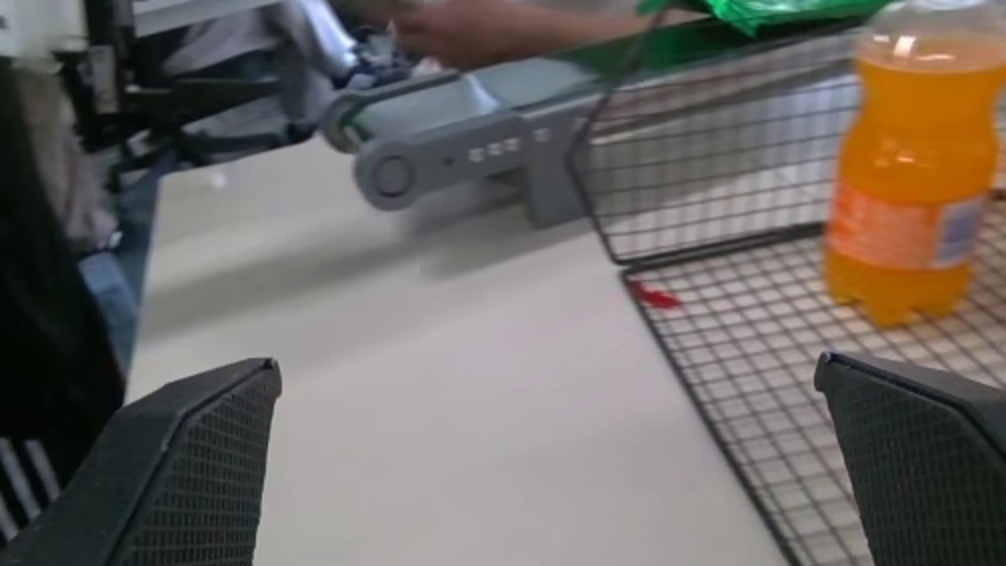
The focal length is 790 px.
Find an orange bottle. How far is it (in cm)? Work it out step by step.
Position in the image: (939, 57)
Edges: (862, 107), (997, 140)
Size in pixels = √((997 - 862)² + (140 - 107)²) = 139 px
Physical size ≈ 5.1 cm
Distance from the camera = focal length × physical size / size in pixels = 790 × 5.1 / 139 = 29.0 cm
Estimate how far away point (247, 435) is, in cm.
8.7
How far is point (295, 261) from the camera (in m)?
0.491
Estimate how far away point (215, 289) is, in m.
0.476
